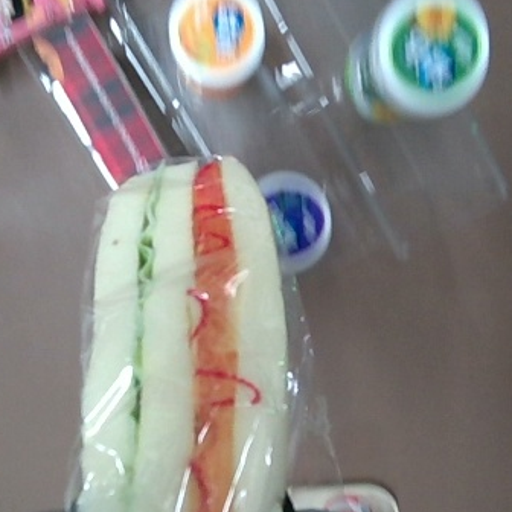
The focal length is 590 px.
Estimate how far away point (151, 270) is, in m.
0.160
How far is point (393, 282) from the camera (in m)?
0.537
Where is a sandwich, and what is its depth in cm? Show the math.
Location: (183, 406)
Edges: (82, 393), (289, 409)
Size in the image = √((289 − 82)² + (409 − 393)²) = 208 px
True size ≈ 4.9 cm
Distance from the camera = focal length × true size ÷ size in the image = 590 × 4.9 ÷ 208 = 13.9 cm
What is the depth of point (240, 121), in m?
0.502
